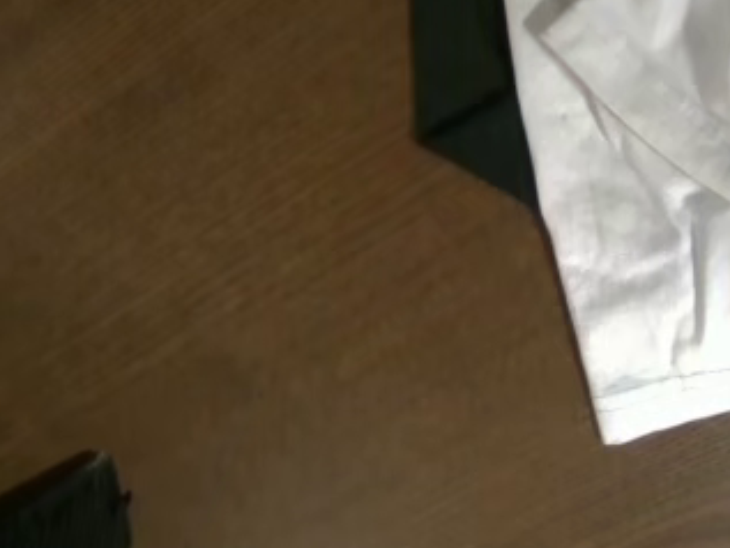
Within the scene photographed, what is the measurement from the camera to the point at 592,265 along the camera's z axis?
264mm

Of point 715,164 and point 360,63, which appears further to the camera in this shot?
point 360,63

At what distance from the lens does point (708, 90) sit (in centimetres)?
23.3

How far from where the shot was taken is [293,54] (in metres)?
0.28

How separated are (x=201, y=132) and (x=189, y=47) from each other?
0.107 ft

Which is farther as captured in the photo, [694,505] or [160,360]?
[160,360]

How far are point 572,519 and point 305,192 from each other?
165 mm

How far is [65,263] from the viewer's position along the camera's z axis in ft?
1.05

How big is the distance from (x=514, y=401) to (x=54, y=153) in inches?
8.13

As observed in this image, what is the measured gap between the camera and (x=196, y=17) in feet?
0.95

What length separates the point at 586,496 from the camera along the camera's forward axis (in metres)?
0.29

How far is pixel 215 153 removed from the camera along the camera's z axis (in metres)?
0.30

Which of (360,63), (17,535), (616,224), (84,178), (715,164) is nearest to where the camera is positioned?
(17,535)

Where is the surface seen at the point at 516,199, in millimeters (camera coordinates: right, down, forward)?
(57, -28, 274)

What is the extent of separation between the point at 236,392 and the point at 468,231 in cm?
11.5

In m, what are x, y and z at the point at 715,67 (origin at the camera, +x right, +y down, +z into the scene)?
(0.116, -0.068, 0.230)

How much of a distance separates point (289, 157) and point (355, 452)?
4.72 inches

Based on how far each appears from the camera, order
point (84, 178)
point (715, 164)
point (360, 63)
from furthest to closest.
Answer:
point (84, 178) > point (360, 63) > point (715, 164)

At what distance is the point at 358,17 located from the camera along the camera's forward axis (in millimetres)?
275

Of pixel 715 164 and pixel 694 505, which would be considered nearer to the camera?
pixel 715 164

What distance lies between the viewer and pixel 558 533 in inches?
11.63

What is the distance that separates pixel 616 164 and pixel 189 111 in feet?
0.54

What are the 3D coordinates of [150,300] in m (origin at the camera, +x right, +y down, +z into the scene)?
(-0.084, 0.010, 0.316)
